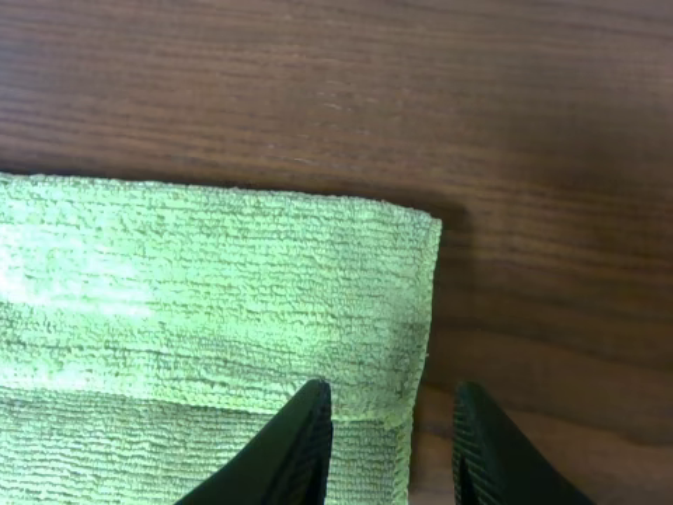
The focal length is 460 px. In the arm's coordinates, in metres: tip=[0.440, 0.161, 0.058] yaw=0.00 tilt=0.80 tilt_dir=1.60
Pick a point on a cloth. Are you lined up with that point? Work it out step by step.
Cloth: pixel (157, 300)
Going straight down, the gripper lands at: (395, 419)
Gap right in the image ~ -0.074 m
Gap up in the image ~ 0.034 m
Image right, in the arm's axes = (cos(yaw), sin(yaw)) = (cos(0.00), sin(0.00)) = (1.000, 0.000)
Image up, in the arm's axes = (-sin(yaw), cos(yaw)) = (0.000, 1.000)
Move = gap right * image right + gap up * image up = -0.074 * (1.000, 0.000) + 0.034 * (0.000, 1.000) = (-0.074, 0.034) m
Target = tip + move = (0.440, 0.161) + (-0.074, 0.034) = (0.366, 0.195) m
Length of the move = sqrt((-0.074)**2 + 0.034**2) = 0.081 m
Lined up (within 0.02 m)? 0.081 >= 0.02, so no
